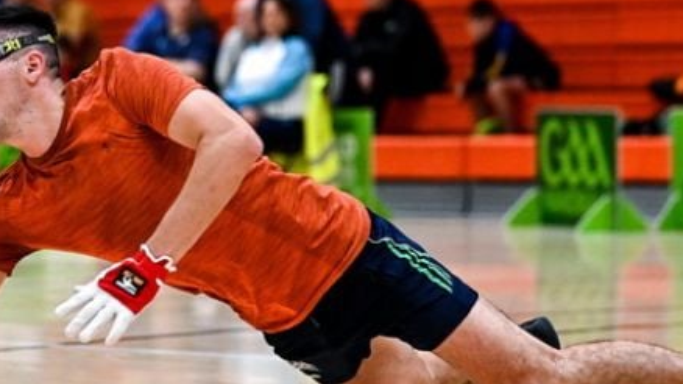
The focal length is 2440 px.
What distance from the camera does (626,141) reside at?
1766 cm

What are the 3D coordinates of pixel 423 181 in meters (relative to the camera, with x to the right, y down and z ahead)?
(0.63, -0.08, 18.91)

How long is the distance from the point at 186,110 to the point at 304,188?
46cm

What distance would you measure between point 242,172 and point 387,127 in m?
14.8

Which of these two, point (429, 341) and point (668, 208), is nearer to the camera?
point (429, 341)

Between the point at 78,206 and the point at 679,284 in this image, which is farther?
the point at 679,284

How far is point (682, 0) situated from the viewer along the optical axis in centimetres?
1904

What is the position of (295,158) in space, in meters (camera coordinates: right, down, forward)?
(-0.33, -0.24, 17.52)

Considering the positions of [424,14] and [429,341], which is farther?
[424,14]

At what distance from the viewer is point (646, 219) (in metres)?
17.4

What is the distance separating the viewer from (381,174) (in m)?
19.1

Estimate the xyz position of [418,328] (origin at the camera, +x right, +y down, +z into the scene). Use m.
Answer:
(0.17, 0.30, 5.37)

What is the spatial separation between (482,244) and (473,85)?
4.38 m

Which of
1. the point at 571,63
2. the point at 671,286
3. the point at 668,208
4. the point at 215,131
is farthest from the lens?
the point at 571,63

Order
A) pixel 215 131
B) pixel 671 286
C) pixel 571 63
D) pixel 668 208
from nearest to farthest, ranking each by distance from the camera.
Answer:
pixel 215 131
pixel 671 286
pixel 668 208
pixel 571 63

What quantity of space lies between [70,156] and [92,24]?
15.7m

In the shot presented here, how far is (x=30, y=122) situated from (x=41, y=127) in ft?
0.08

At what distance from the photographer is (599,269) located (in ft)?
41.0

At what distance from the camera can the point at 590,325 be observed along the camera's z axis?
9.15 metres

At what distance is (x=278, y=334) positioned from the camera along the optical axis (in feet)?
17.9

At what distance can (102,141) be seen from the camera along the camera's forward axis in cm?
521

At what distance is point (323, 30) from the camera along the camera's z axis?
60.1 feet

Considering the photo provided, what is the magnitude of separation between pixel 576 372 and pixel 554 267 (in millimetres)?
7179
